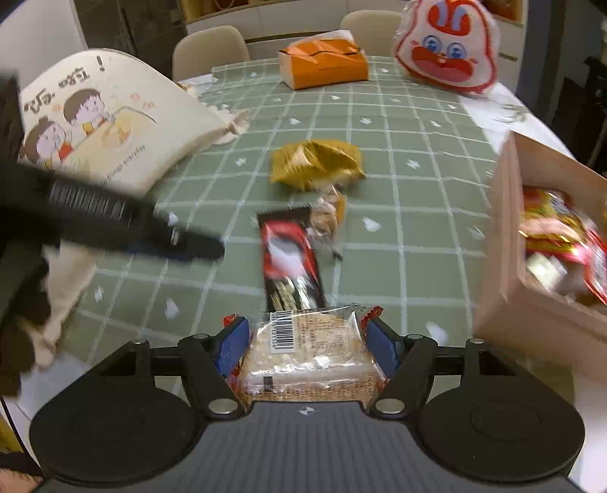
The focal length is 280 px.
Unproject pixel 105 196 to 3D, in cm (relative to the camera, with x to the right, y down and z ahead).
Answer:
(-8.7, -2.6, 9.8)

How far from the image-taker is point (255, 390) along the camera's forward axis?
0.111m

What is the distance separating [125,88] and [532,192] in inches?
19.24

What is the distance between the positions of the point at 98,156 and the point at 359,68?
0.459m

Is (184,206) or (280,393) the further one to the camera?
(184,206)

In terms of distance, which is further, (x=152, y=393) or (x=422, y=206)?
(x=422, y=206)

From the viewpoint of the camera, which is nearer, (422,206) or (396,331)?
(396,331)

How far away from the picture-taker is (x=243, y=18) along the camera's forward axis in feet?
3.272

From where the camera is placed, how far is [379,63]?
20.23 inches

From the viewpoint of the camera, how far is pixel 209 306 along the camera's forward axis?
20.7cm

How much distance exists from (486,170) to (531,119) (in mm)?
257

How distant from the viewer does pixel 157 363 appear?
3.02 inches

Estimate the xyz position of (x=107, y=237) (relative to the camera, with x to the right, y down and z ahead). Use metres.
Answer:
(-0.084, -0.008, 0.098)

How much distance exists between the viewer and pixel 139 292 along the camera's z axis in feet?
0.726

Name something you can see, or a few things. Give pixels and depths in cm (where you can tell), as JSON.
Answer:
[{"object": "cream cartoon tote bag", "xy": [102, 121], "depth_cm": 24.2}, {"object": "clear cracker pack", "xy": [309, 352]}, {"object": "yellow packet", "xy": [316, 162], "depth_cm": 26.3}, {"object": "small clear-wrapped snack", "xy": [326, 216]}, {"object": "orange tissue box", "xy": [323, 66], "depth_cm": 42.2}]

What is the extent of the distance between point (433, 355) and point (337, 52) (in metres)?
0.537

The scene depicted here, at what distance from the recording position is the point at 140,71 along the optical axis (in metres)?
0.269

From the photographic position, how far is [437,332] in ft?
0.571
